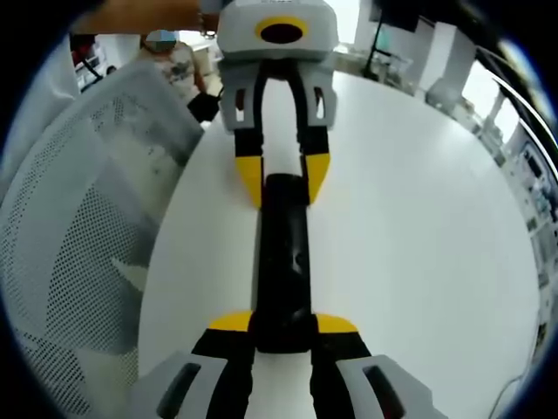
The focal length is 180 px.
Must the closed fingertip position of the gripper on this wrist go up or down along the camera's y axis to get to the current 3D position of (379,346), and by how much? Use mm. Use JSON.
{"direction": "down", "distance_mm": 47}

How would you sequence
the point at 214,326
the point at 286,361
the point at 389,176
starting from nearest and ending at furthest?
the point at 214,326 → the point at 286,361 → the point at 389,176

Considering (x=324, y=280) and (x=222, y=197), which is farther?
(x=222, y=197)

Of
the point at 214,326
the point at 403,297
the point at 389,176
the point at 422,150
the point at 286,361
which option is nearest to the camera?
the point at 214,326

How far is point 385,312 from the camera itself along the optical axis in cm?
12.5

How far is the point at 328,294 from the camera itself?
133 millimetres

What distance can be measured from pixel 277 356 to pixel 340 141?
25.5cm

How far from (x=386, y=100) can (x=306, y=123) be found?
0.435 metres

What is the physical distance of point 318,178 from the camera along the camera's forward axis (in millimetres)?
149

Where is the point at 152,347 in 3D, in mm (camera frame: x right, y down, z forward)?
(-108, 104, 99)

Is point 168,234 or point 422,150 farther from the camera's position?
point 422,150

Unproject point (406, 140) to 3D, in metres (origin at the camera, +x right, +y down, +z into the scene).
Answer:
(0.230, -0.150, 0.256)

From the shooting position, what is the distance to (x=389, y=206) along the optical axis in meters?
0.178

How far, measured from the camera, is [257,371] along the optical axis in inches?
4.00

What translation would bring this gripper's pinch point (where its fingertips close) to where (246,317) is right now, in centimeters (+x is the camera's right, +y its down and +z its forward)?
(-3.1, -0.3, -3.6)

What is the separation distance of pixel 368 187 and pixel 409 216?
0.060 m

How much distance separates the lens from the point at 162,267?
0.134 m

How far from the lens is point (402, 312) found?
12.3cm

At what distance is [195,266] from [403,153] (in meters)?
0.319

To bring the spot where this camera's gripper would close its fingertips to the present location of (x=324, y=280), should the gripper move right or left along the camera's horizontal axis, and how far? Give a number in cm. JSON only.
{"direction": "right", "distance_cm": 2.3}

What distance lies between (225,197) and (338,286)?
0.130 meters

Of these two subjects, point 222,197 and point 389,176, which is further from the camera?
point 389,176

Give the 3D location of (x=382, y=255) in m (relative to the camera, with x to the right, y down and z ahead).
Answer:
(0.093, 0.030, 0.150)

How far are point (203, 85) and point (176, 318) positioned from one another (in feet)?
4.253

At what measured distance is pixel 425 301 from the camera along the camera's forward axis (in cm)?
12.7

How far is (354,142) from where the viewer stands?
0.231 metres

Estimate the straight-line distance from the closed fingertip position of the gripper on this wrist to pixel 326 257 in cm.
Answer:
4.2
